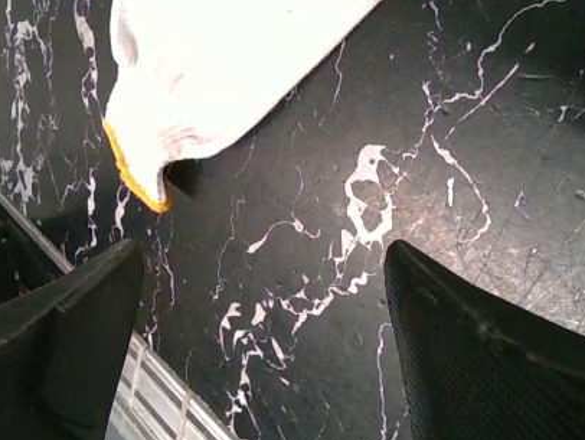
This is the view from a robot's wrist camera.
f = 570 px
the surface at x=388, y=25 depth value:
20.8cm
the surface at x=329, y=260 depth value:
25.6cm
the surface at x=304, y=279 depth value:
26.9cm
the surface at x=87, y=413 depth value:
10.5cm
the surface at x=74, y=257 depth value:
41.6cm
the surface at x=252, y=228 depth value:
28.4cm
